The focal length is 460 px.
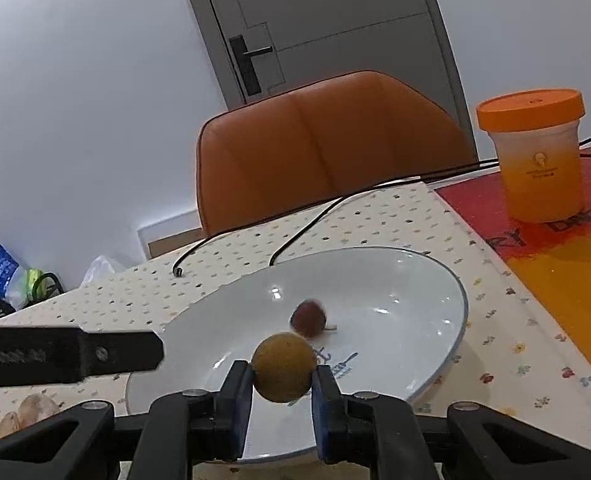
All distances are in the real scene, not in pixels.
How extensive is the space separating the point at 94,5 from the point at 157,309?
63.30 inches

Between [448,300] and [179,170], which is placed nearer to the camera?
[448,300]

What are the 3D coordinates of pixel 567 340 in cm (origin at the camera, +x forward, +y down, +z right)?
(22.1, 5.3, 14.9)

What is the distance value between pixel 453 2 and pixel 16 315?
156.4 cm

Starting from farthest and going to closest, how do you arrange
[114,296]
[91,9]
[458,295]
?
[91,9]
[114,296]
[458,295]

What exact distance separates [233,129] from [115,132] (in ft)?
3.90

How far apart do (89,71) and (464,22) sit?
139.7 centimetres

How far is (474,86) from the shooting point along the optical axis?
1.53 metres

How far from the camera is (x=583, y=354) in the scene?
215 mm

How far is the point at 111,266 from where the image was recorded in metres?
1.72

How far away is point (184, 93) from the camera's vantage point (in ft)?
5.51

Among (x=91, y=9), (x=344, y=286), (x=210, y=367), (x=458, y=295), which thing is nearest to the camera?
(x=458, y=295)

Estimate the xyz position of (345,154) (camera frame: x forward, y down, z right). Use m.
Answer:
(0.780, -0.146, 0.085)

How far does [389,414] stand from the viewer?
0.297ft

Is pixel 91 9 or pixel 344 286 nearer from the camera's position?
pixel 344 286

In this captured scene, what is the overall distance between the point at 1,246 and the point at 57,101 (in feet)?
2.41

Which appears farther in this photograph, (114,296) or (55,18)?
(55,18)

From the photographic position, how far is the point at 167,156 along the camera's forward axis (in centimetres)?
175.5

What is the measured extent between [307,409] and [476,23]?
56.30 inches

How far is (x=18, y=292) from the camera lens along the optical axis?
173.1cm

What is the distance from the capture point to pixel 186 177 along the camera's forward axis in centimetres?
178.5

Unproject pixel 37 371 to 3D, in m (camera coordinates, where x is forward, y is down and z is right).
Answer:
(0.128, 0.041, -0.082)

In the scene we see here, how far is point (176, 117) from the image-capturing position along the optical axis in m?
1.71
